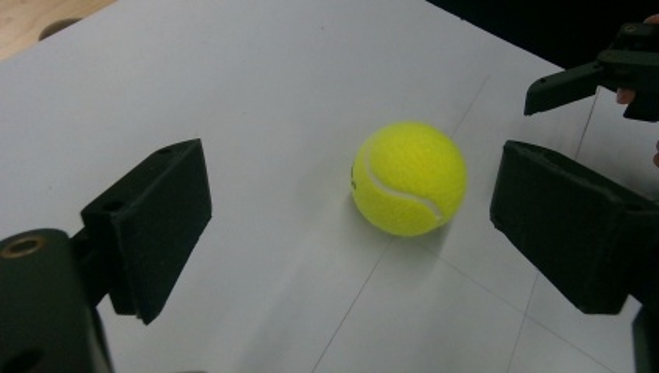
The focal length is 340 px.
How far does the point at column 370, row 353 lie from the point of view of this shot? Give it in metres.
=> 0.184 metres.
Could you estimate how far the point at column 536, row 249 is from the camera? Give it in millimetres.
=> The point at column 536, row 249 sits about 82 millimetres away.
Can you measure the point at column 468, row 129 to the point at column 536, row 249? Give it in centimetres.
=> roughly 21.2 centimetres
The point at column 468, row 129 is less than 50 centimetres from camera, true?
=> Yes
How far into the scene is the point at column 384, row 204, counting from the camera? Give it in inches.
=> That's 7.0 inches.
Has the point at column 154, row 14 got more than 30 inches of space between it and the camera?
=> No
